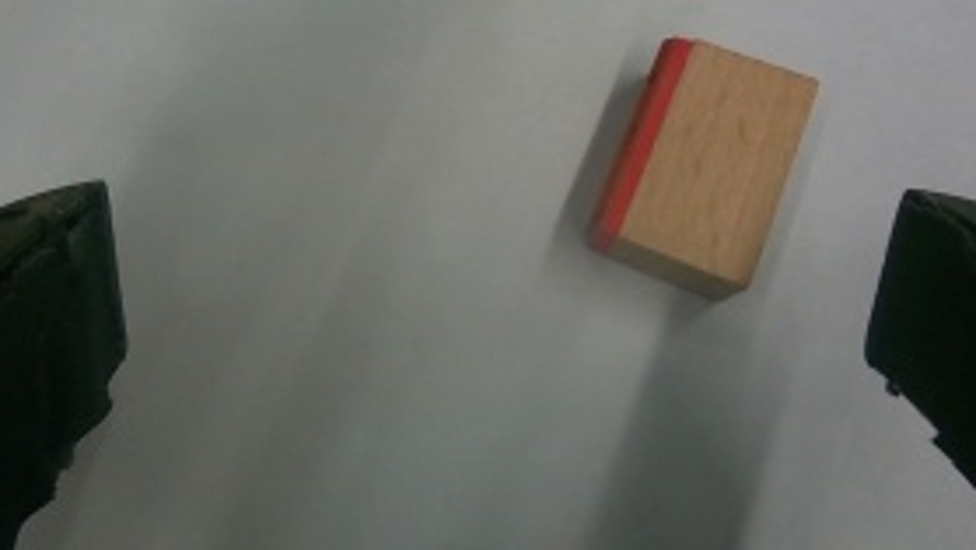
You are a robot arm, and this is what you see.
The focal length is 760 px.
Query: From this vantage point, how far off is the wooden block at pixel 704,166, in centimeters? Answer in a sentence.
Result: The distance from the camera to the wooden block at pixel 704,166 is 11.5 centimeters.
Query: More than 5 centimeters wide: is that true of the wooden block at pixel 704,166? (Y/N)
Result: N
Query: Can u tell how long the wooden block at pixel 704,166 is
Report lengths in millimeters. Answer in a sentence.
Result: Physically, the wooden block at pixel 704,166 is about 37 millimeters in length.
